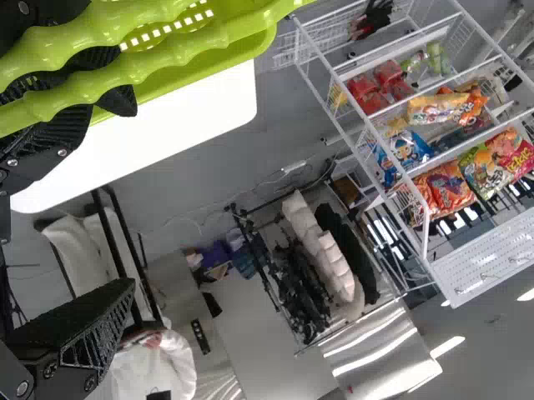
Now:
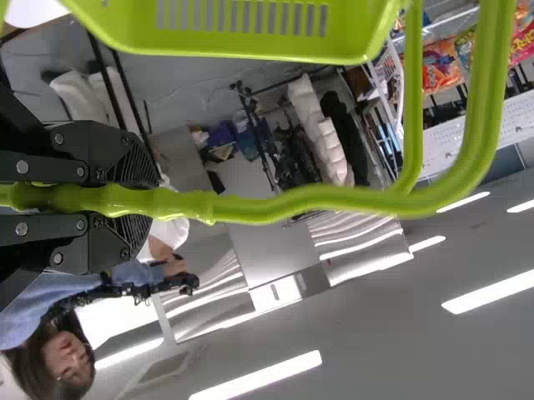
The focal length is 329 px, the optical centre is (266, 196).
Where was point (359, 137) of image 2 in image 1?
[360, 246]
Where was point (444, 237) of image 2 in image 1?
[463, 338]
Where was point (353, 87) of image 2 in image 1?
[343, 197]
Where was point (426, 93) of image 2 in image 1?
[443, 214]
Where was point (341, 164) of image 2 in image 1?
[347, 277]
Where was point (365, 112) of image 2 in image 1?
[358, 219]
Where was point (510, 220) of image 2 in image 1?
[526, 310]
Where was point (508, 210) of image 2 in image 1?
[519, 299]
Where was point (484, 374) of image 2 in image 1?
out of view
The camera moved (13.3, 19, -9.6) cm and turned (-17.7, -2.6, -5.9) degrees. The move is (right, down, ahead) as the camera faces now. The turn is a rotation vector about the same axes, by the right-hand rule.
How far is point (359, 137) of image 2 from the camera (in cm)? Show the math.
In image 1: (360, 246)
Lens distortion: small
Without the rotation = (360, 246) rotated by (17.7, 2.6, 5.9) degrees = (376, 154)
Disparity in x = 376 - 359 = 17 px
Pixels from centre = 376 - 266 = 110 px
Depth = (focal length × move right - pixels from centre × move ahead) / disparity = (329 × 13.3 - 110 × (-9.6)) / 17 = (4375.7 - (-1056)) / 17 = 5431.7 / 17 = 319.5 cm
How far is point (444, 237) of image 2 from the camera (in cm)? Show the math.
In image 1: (463, 338)
Lens distortion: small
Without the rotation = (463, 338) rotated by (17.7, 2.6, 5.9) degrees = (456, 249)
Disparity in x = 456 - 444 = 12 px
Pixels from centre = 456 - 266 = 190 px
Depth = (focal length × move right - pixels from centre × move ahead) / disparity = (329 × 13.3 - 190 × (-9.6)) / 12 = (4375.7 - (-1824)) / 12 = 6199.7 / 12 = 516.6 cm
